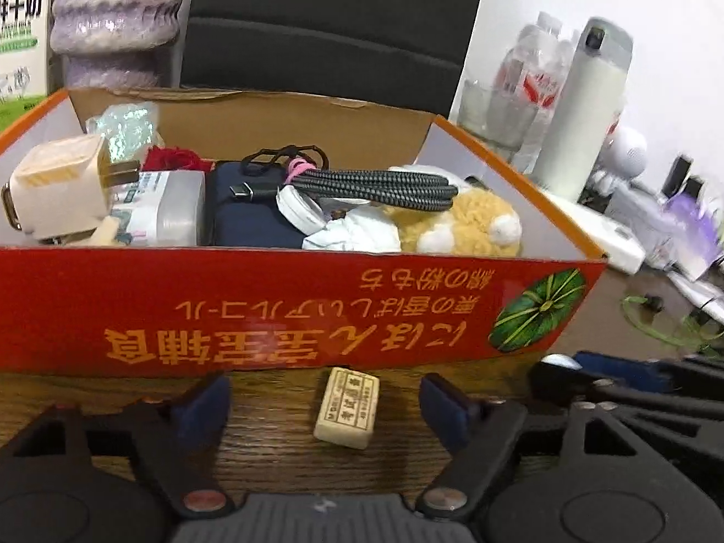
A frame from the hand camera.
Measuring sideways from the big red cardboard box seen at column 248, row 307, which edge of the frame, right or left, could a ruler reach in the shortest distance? Left
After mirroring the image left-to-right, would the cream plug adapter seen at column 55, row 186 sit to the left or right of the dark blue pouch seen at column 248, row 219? Right
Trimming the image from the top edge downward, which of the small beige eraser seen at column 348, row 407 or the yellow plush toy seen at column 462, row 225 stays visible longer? The small beige eraser
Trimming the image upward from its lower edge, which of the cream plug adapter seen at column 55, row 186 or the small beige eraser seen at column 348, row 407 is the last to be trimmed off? The cream plug adapter
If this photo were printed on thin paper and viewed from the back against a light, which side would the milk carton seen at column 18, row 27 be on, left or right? Right
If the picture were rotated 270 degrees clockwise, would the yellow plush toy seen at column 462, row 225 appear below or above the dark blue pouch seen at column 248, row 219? Above
